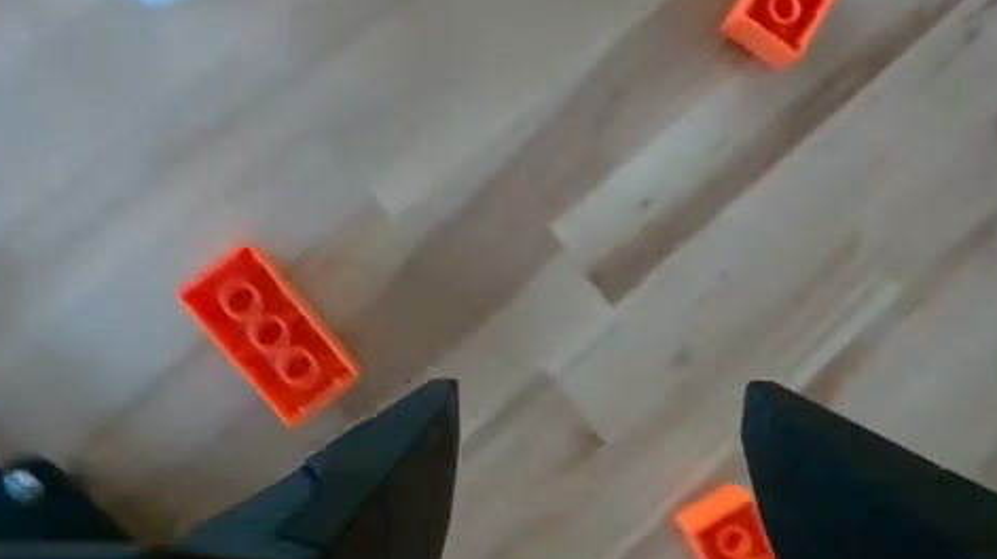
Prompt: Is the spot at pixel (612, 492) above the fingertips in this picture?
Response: Nope.

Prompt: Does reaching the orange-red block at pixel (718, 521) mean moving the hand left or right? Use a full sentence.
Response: Compared with the jaws, the orange-red block at pixel (718, 521) is off to the right.

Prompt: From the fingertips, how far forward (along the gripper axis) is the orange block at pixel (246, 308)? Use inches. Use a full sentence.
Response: The fingertips would come level with the orange block at pixel (246, 308) after a forward move of 5.4 inches.

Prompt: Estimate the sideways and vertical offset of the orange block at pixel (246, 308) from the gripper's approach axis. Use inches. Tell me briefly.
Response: Move 4.8 inches left and 1.4 inches down.

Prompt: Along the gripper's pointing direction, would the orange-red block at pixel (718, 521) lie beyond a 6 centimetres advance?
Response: Yep

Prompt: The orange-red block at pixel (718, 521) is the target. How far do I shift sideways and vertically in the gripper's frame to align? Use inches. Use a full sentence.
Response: It's 2.4 inches right and 5.3 inches down in the gripper's frame.

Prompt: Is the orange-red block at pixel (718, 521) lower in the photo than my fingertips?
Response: Yep.

